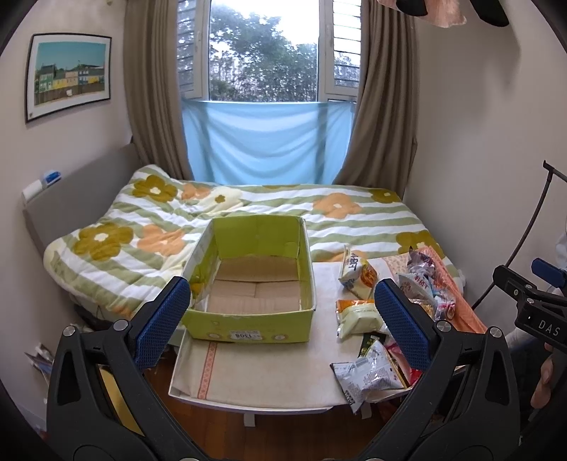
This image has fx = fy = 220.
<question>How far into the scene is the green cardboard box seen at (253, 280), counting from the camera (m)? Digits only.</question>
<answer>0.649</answer>
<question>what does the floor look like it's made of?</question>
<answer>brown wood, or something wood-look</answer>
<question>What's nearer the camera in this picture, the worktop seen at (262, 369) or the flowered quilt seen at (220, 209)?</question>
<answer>worktop</answer>
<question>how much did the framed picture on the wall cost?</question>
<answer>i can't tell its price from a photo.</answer>
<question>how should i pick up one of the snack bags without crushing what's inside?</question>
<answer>pinch it gently by an edge</answer>
